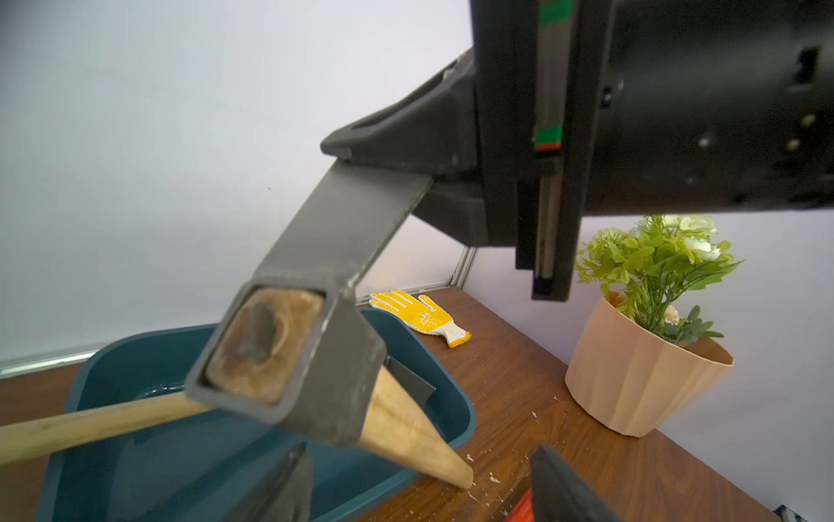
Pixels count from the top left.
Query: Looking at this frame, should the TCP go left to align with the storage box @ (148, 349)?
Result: Yes.
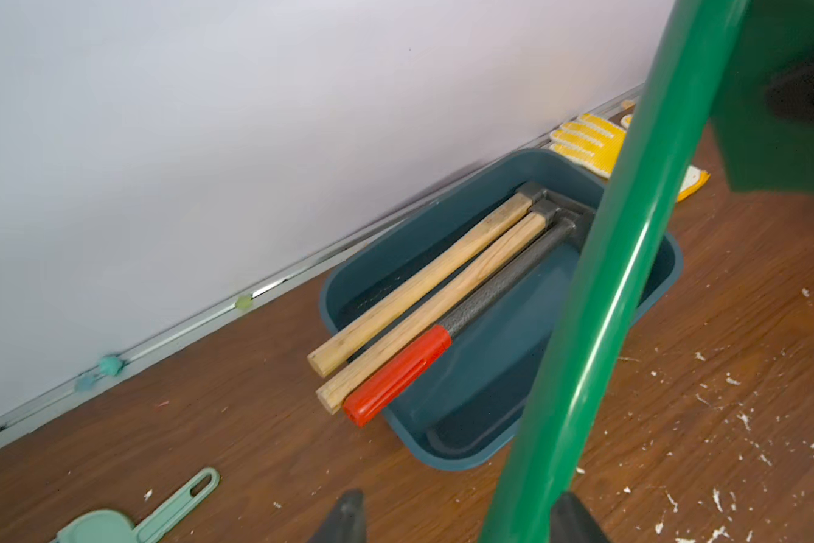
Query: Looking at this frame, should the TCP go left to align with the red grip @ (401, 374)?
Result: Yes.
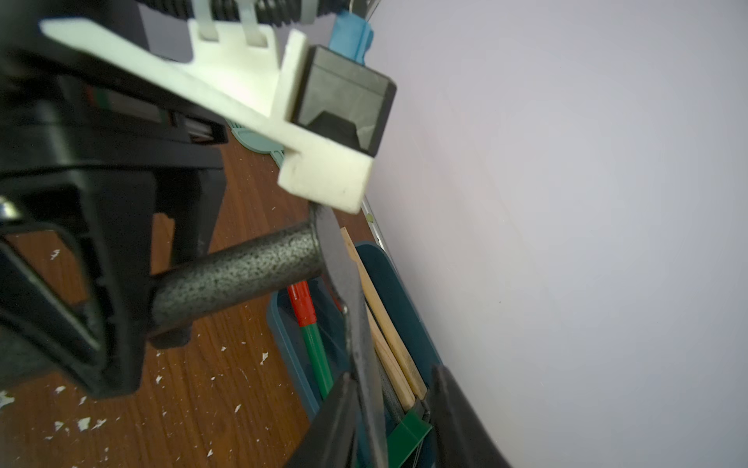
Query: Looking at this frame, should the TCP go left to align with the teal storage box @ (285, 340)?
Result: Yes.
